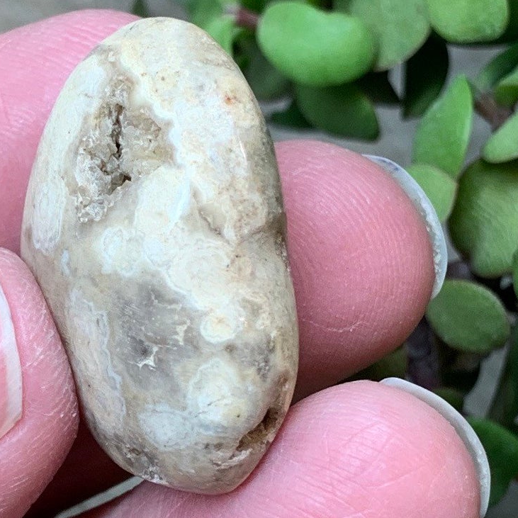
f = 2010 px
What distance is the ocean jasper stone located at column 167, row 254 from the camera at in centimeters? 14.7
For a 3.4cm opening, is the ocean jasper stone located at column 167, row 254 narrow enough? yes
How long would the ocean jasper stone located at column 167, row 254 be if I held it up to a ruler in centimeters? 3.5
